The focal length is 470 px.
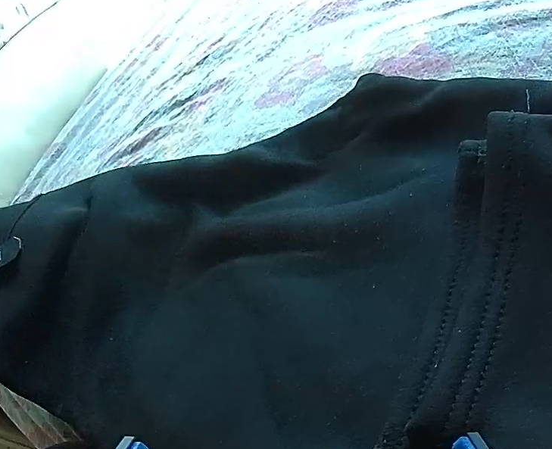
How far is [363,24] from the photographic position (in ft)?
1.23

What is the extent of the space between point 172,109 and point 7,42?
30.08 inches

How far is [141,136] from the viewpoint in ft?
1.89

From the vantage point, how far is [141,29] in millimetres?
1187

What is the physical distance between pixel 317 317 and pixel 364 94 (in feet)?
0.43

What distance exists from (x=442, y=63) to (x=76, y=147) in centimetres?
71.1

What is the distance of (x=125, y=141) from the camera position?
61.4 centimetres

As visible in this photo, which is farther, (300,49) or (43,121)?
(43,121)

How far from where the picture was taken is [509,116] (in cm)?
16.4

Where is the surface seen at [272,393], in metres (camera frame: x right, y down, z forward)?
(-0.002, 0.063, 0.166)

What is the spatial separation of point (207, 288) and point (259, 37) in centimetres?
39.8

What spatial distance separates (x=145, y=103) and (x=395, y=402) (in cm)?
62.4

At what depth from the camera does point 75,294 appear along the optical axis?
0.796 ft

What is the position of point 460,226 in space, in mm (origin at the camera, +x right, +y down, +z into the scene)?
(70, -1, 170)

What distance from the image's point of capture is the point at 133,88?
78.1cm

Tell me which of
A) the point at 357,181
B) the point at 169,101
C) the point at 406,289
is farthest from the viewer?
the point at 169,101

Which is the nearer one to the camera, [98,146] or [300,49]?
[300,49]

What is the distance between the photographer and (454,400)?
126 mm

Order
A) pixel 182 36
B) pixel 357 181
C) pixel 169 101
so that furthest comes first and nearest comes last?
pixel 182 36 → pixel 169 101 → pixel 357 181

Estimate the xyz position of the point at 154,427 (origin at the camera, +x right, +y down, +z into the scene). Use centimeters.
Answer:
(-5.4, 8.5, 18.3)

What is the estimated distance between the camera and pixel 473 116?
19.8 cm

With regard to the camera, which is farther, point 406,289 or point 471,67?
point 471,67

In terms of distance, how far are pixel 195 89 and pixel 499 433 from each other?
0.51m
